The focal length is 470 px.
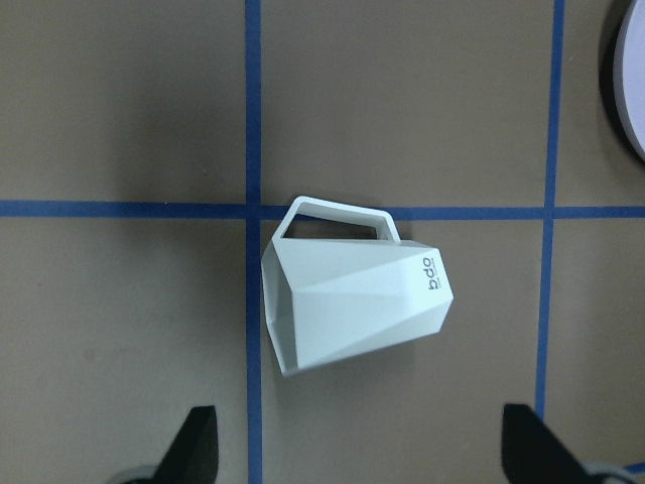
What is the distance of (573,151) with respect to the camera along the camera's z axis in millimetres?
378

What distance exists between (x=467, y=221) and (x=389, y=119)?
9.9 cm

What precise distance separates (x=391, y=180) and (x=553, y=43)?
17.2cm

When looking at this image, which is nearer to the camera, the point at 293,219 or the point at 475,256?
the point at 293,219

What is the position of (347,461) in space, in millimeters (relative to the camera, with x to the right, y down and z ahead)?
(15, 167, 354)

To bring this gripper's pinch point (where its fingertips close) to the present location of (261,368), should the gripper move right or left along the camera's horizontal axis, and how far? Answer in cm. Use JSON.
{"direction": "left", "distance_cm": 5.8}

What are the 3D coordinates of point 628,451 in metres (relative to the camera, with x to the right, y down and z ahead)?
(0.280, 0.195, 0.430)

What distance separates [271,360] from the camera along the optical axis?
0.331 m

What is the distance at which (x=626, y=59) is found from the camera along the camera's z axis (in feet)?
1.185

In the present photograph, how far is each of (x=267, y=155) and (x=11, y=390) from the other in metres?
0.219

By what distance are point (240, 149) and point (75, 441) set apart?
21.9cm

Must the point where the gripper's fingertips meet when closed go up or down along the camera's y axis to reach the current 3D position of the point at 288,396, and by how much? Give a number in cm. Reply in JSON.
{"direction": "down", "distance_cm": 5.4}

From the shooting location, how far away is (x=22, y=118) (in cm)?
27.6

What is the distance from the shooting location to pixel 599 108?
0.380 metres

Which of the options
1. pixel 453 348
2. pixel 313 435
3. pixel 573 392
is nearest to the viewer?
pixel 313 435

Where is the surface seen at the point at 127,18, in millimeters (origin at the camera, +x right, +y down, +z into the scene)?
(-122, -136, 285)

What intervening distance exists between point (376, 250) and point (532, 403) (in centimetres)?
22.7

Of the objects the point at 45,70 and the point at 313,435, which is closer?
the point at 45,70

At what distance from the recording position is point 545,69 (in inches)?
14.30

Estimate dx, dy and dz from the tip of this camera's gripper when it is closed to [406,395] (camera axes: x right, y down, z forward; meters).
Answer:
(0.050, 0.062, 0.202)

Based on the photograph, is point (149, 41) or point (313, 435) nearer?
point (149, 41)

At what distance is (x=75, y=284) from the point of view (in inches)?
11.51

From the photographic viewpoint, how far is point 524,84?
1.181 feet

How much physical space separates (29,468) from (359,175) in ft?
0.950

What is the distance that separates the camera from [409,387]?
36.2 centimetres

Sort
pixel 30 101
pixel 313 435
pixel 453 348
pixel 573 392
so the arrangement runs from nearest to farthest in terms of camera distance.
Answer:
pixel 30 101 → pixel 313 435 → pixel 453 348 → pixel 573 392

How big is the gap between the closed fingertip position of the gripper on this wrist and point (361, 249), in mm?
131
